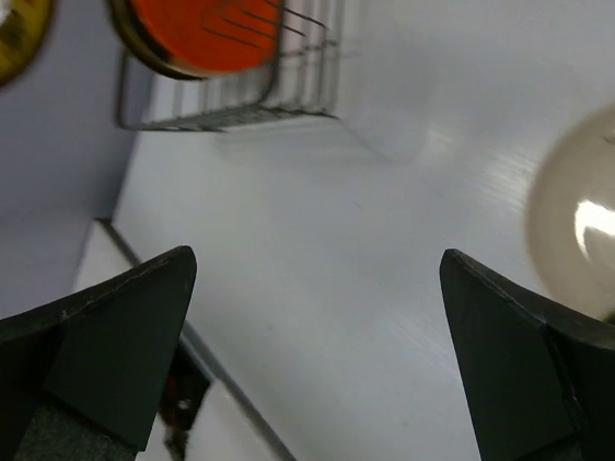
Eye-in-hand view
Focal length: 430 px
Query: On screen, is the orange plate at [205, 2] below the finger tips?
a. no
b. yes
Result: a
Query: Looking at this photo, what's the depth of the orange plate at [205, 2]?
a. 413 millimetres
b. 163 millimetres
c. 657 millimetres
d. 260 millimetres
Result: a
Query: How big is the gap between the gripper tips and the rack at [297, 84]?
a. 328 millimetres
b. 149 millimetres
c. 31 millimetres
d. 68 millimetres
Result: a
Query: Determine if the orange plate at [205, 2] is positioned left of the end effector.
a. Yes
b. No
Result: a
